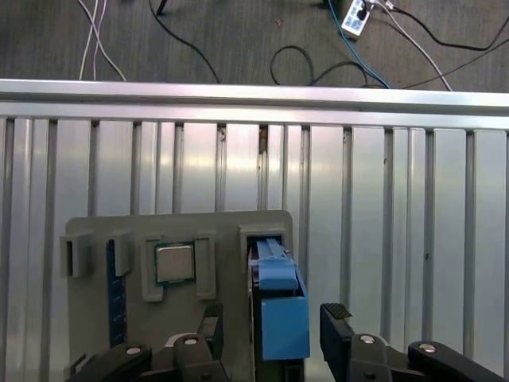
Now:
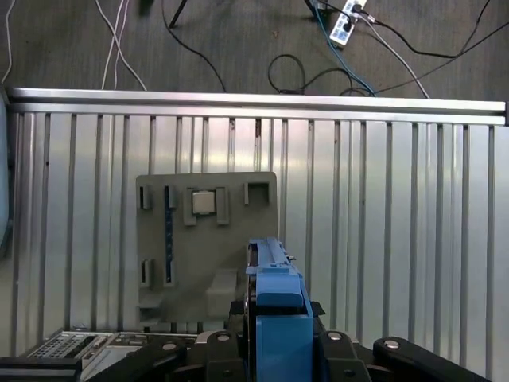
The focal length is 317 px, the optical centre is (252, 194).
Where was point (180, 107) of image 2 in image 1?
[141, 106]
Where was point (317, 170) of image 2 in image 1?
[357, 207]
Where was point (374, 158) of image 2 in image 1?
[446, 188]
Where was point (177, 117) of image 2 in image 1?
[134, 122]
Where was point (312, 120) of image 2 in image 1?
[348, 127]
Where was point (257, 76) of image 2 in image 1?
[257, 70]
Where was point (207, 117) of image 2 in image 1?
[182, 122]
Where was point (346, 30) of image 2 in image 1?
[360, 18]
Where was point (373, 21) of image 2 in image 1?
[391, 8]
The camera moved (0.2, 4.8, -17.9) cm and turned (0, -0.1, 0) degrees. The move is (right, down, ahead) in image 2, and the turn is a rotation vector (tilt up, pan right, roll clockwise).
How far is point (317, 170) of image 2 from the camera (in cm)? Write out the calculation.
Same point in image 1: (357, 207)
Lens distortion: small
With the camera's turn undone = (357, 207) rotated by (0, 0.1, 0) degrees = (358, 207)
Shift in x = 358 - 317 = 41 px
Pixels from centre = 358 - 252 = 106 px
Depth = (focal length × move right - pixels from centre × move ahead) / shift = (317 × 0.2 - 106 × (-17.9)) / 41 = (63.4 - (-1897.4)) / 41 = 1960.8 / 41 = 47.8 cm
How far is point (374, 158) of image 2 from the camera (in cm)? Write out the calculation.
Same point in image 1: (446, 188)
Lens distortion: small
With the camera's turn undone = (446, 188) rotated by (0, 0.1, 0) degrees = (447, 188)
Shift in x = 447 - 374 = 73 px
Pixels from centre = 447 - 252 = 195 px
Depth = (focal length × move right - pixels from centre × move ahead) / shift = (317 × 0.2 - 195 × (-17.9)) / 73 = (63.4 - (-3490.5)) / 73 = 3553.9 / 73 = 48.7 cm
